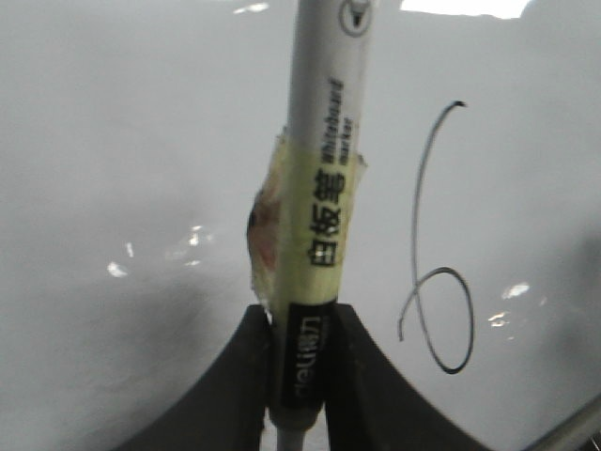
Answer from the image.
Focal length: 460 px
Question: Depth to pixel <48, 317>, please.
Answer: About 5.8 inches

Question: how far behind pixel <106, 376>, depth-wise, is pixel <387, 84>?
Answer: About 2.7 inches

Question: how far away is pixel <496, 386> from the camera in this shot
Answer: About 10.4 inches

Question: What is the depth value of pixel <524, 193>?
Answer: About 11.0 inches

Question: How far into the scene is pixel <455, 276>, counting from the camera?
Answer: About 9.7 inches

